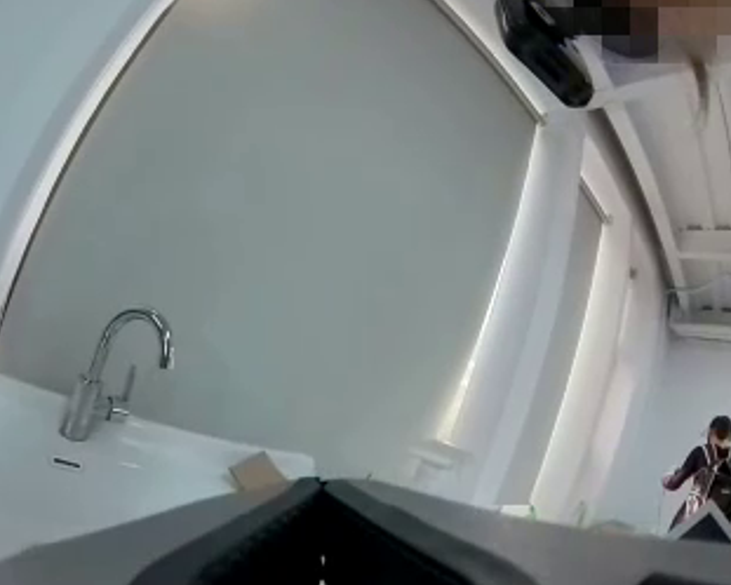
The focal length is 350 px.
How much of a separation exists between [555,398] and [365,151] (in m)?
1.846

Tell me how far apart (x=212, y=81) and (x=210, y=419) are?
0.880 m

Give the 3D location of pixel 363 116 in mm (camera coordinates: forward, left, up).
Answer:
(1065, -1, 558)

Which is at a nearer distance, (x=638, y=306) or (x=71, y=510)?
(x=71, y=510)

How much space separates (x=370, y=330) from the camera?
44.28 inches

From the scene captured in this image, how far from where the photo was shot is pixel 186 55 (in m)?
0.741

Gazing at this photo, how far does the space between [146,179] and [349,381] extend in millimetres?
803

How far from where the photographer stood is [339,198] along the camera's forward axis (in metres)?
1.026

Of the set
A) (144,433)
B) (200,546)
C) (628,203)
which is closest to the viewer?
(200,546)

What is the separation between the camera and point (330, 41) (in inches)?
38.69

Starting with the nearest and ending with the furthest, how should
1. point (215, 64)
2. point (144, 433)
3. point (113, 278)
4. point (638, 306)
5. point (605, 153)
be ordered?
point (144, 433), point (113, 278), point (215, 64), point (605, 153), point (638, 306)

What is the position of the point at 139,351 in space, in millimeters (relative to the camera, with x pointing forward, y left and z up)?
(713, 519, -135)

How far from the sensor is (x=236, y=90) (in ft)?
2.704

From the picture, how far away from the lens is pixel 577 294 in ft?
6.896

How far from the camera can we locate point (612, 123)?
1.732m

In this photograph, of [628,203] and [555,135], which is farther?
[628,203]

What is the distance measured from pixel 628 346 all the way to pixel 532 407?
63.27 inches

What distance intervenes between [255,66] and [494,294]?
4.173 feet

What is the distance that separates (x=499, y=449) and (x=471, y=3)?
1.857 metres

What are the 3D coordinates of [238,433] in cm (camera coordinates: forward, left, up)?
(87.0, 33.6, -38.1)

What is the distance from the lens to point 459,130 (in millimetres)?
1345

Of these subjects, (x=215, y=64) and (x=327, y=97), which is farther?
(x=327, y=97)

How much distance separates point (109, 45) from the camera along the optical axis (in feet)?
1.741
